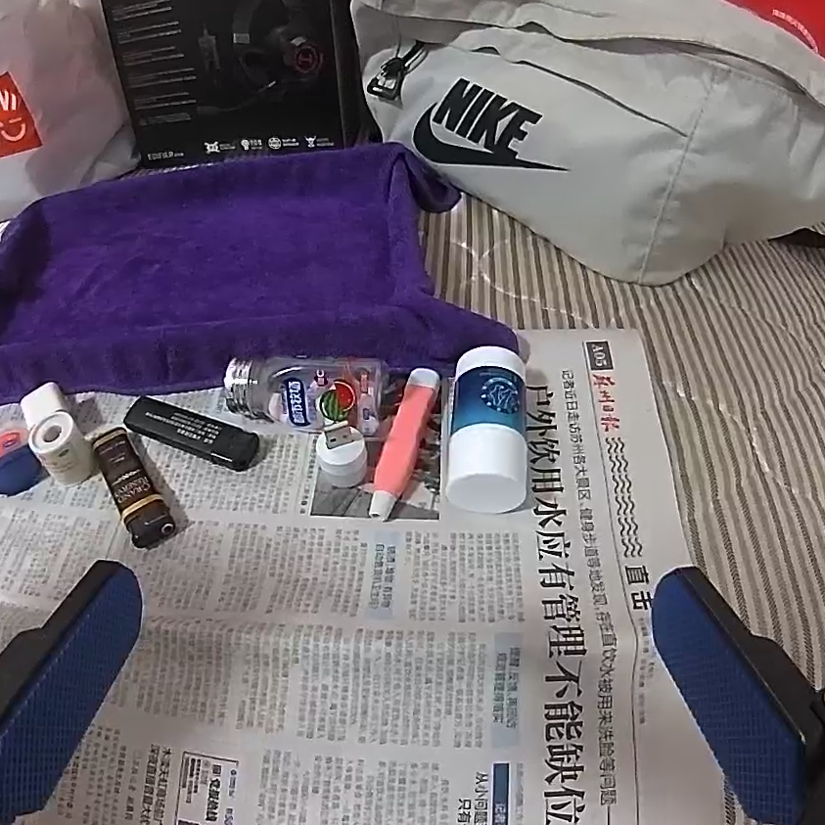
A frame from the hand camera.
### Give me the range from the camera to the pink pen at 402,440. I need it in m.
0.289 m

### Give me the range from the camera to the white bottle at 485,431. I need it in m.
0.262 m

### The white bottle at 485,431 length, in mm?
80 mm

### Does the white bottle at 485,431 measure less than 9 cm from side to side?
yes

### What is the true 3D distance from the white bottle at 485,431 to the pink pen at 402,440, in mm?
46 mm

